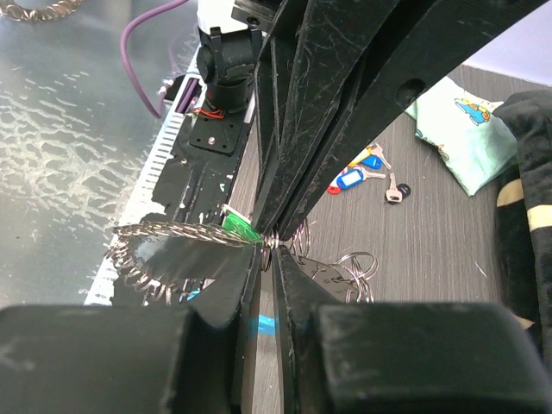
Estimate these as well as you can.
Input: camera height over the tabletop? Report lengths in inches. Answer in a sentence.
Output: The camera is at 17.1 in.
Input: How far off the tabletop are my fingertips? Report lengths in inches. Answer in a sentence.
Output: I'd estimate 11.5 in.
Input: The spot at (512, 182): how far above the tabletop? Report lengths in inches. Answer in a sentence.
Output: Its height is 2.2 in.
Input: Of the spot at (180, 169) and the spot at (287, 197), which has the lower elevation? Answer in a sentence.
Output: The spot at (180, 169) is lower.
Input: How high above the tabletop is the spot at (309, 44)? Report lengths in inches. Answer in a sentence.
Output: It's 14.7 in up.
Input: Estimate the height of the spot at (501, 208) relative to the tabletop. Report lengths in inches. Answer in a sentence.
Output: Its height is 1.1 in.
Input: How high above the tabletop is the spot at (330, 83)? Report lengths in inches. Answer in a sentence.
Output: It's 14.3 in up.
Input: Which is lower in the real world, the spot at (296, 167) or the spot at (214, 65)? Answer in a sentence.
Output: It's the spot at (214, 65).
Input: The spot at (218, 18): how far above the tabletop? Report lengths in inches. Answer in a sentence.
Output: Its height is 6.5 in.
